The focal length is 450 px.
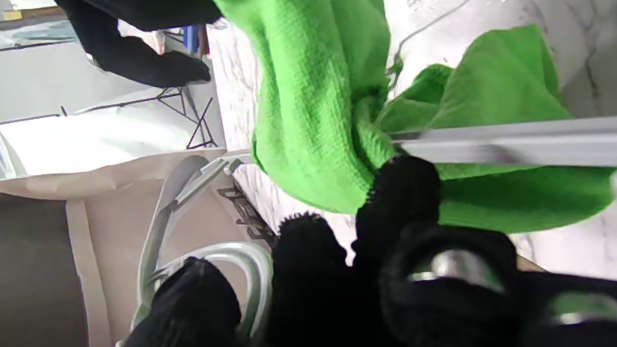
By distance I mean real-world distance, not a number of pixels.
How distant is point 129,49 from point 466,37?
0.21 meters

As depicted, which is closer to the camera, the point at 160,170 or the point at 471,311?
the point at 471,311

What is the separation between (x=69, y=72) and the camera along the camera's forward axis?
372.1 centimetres

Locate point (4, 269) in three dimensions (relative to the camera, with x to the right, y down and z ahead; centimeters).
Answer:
(-48.1, 15.2, 70.1)

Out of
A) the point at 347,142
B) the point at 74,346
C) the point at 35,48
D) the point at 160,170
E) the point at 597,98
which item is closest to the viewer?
the point at 347,142

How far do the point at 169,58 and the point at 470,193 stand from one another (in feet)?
0.56

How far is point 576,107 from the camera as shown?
0.776 ft

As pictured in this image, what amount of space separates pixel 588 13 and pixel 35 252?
31.44 inches

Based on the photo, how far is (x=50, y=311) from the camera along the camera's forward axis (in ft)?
2.14

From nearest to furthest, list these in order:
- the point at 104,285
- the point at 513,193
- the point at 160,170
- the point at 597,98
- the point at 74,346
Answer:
the point at 513,193 → the point at 597,98 → the point at 74,346 → the point at 104,285 → the point at 160,170

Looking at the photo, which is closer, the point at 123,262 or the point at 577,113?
the point at 577,113

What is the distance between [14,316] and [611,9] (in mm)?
772

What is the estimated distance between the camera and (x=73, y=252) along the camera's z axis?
73.0cm

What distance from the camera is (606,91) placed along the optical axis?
22.1cm

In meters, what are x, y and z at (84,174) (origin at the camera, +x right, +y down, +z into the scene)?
(-0.435, 0.005, 0.876)

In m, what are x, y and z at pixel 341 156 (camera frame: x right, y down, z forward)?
(0.013, -0.006, 0.176)

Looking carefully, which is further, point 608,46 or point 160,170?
point 160,170

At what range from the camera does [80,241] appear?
2.456ft

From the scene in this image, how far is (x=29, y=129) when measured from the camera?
359.5 cm

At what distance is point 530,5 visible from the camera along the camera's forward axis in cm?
24.9

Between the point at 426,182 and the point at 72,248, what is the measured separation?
0.75 m

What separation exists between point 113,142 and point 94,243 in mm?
3050

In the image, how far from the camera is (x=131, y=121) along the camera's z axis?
3473 mm
